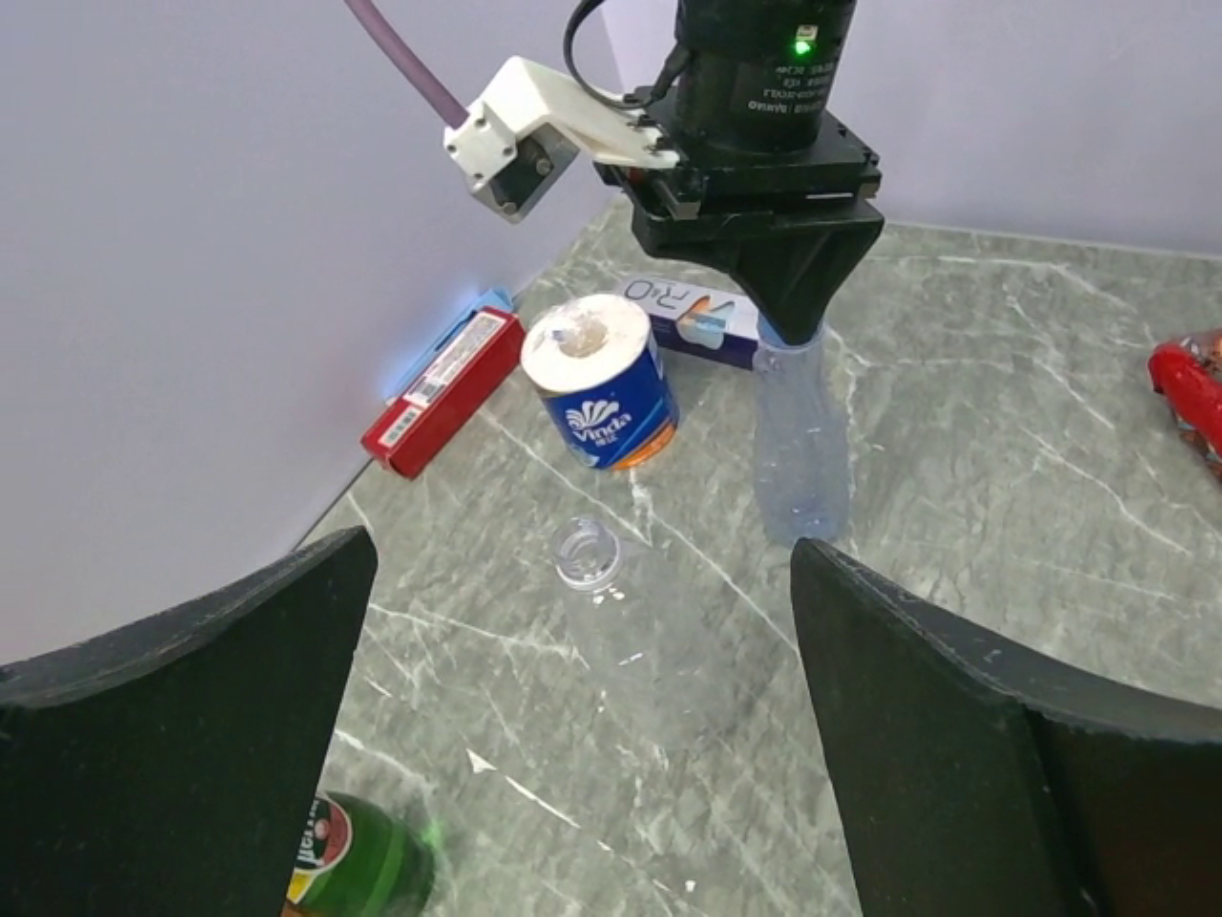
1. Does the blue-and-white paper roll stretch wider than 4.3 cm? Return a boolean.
True
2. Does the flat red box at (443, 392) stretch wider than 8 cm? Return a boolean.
False
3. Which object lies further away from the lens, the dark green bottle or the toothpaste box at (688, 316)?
toothpaste box
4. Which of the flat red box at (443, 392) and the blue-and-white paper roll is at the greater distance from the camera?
flat red box
